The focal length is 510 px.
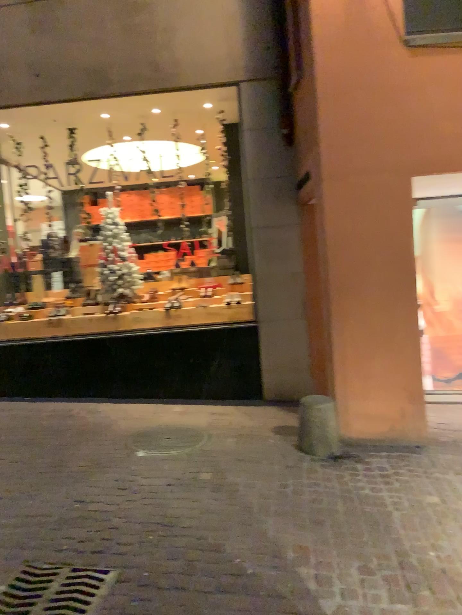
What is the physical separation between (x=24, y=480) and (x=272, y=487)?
1667mm

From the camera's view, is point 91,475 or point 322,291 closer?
point 91,475

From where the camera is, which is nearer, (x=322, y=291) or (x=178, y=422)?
(x=322, y=291)

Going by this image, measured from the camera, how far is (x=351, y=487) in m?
3.37

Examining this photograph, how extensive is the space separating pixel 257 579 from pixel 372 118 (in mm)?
3416

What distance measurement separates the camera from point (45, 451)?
155 inches

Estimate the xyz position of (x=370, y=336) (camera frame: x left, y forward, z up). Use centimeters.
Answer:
(-115, 418, -29)

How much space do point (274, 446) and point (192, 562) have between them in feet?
5.55

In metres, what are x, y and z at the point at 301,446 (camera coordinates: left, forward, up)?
(-0.57, 4.11, -1.18)

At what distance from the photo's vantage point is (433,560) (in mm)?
2561

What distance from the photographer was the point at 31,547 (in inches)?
105

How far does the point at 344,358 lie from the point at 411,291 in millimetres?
773

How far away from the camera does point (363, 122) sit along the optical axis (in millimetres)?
4102

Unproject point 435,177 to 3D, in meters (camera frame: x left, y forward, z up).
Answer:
(-1.65, 4.10, 0.99)

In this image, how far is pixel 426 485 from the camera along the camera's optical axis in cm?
340

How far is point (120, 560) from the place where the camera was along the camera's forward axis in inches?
100

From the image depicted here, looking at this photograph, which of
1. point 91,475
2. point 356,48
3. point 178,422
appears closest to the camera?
point 91,475

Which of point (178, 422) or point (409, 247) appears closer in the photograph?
point (409, 247)

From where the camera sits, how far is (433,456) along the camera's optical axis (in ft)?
12.8

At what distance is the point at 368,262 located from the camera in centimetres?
415

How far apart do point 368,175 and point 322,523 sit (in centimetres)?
266

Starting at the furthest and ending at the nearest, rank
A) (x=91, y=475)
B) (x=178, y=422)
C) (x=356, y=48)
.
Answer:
(x=178, y=422) > (x=356, y=48) > (x=91, y=475)

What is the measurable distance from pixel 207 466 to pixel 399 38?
3.64 metres
